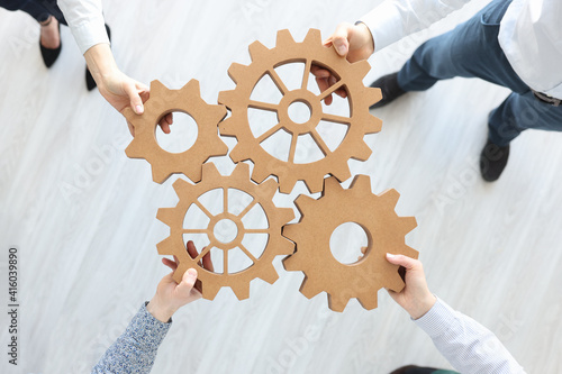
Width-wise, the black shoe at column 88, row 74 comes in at 7 cm.
